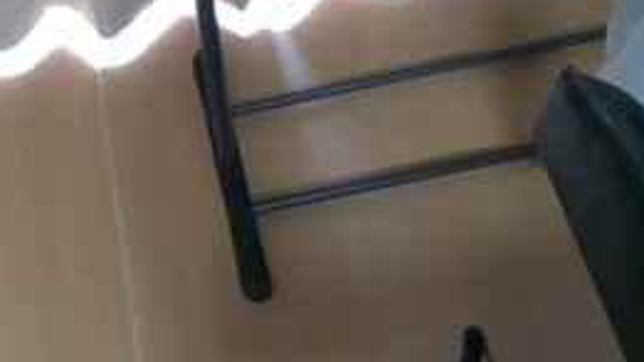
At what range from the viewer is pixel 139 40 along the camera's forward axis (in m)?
1.20

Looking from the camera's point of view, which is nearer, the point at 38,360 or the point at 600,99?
the point at 600,99

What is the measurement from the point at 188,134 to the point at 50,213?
226 millimetres

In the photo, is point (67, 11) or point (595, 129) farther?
point (67, 11)

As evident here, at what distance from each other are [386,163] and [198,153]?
0.855 feet

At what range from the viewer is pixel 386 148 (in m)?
1.15

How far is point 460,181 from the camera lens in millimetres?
1132

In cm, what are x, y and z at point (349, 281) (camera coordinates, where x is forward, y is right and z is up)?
(107.4, 2.9, -13.0)

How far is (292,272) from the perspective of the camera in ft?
3.53

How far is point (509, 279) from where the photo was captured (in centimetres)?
108.5

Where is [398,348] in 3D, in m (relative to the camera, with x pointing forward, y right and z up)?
(1.045, 0.088, -0.207)

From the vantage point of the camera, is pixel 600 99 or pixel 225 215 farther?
pixel 225 215

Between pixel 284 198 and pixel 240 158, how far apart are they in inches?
3.26

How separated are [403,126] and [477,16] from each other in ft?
0.71

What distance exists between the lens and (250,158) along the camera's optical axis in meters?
1.13

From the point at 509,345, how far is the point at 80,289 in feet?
1.81

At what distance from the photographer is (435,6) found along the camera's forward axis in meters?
1.24

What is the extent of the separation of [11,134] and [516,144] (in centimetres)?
71.9

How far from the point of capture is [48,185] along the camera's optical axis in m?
1.11

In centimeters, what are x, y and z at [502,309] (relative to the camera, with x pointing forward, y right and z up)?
(106.8, 21.7, -15.9)

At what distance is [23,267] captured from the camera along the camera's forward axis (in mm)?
1063
